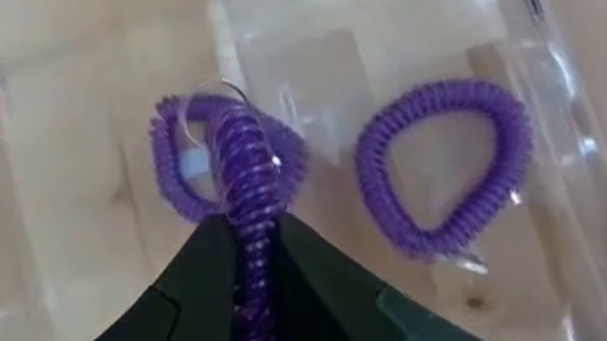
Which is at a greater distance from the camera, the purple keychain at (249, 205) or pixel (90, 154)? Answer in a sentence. Pixel (90, 154) is the more distant one.
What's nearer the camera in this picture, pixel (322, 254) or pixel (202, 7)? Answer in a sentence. Pixel (322, 254) is in front.
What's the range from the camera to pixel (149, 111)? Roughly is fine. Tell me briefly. Approximately 20 cm.
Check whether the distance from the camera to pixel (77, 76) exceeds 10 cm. Yes.
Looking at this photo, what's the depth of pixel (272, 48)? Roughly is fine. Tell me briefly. Maybe 19 cm.
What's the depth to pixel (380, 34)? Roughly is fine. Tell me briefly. Depth: 19 cm.
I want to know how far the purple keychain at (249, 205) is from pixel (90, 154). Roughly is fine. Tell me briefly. Close to 12 cm.
